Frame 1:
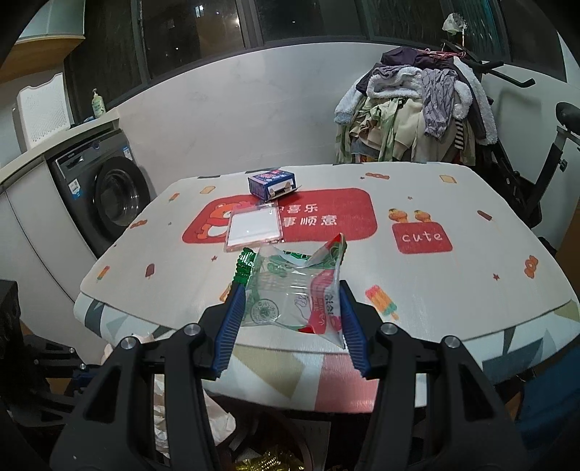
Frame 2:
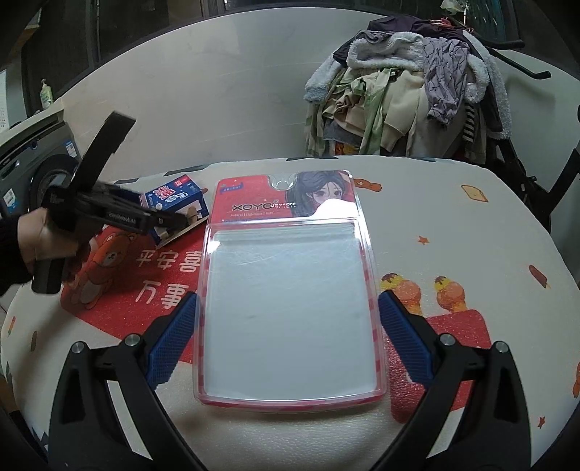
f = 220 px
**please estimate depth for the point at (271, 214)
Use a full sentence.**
From where the picture was taken, the point at (271, 214) is about 13.9 centimetres away.

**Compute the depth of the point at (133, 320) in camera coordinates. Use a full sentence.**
The picture puts the point at (133, 320) at a depth of 15.9 centimetres.

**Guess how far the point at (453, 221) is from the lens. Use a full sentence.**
The point at (453, 221) has a depth from the camera of 21.1 centimetres.

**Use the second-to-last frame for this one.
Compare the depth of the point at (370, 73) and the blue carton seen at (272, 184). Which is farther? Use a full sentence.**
Seen from the camera, of the point at (370, 73) and the blue carton seen at (272, 184) the further one is the point at (370, 73).

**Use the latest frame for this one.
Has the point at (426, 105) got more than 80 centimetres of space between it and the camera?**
nope

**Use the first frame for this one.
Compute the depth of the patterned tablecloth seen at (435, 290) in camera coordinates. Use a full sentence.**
The distance from the camera to the patterned tablecloth seen at (435, 290) comes out to 22.9 centimetres.

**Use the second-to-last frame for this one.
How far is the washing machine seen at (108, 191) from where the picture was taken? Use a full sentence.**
The camera sees the washing machine seen at (108, 191) at a depth of 94.1 centimetres.

